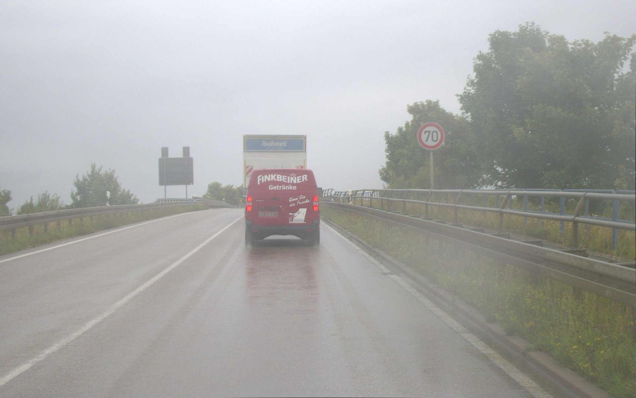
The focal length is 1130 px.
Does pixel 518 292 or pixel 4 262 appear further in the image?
pixel 4 262

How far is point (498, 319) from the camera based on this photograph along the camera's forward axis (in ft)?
38.2

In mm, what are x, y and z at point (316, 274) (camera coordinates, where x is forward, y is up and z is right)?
(26970, -1862, 10)

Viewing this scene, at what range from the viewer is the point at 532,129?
41.2 metres

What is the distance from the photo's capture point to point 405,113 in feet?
80.5

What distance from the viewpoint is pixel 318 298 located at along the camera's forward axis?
88.2 ft

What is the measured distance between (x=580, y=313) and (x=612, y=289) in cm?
96

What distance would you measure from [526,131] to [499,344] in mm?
23320

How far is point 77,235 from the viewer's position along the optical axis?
33.2 metres

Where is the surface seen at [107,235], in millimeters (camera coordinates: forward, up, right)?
(32970, -1160, -6062)

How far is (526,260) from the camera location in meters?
13.2

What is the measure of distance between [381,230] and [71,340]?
18248mm

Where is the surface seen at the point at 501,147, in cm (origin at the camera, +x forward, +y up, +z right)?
(4171, 172, 682)

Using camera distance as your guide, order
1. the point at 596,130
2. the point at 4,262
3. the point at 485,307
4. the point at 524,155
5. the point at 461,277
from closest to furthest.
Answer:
the point at 485,307, the point at 461,277, the point at 4,262, the point at 596,130, the point at 524,155

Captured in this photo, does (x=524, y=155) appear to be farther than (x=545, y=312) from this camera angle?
Yes

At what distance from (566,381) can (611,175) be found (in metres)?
24.4

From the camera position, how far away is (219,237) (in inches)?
1235

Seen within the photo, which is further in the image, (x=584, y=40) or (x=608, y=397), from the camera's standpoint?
(x=584, y=40)

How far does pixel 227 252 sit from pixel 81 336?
13.8 meters

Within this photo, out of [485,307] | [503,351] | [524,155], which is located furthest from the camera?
[524,155]

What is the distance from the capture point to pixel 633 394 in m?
7.35

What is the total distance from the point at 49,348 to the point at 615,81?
24.8m

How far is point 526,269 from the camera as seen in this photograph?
14669 mm
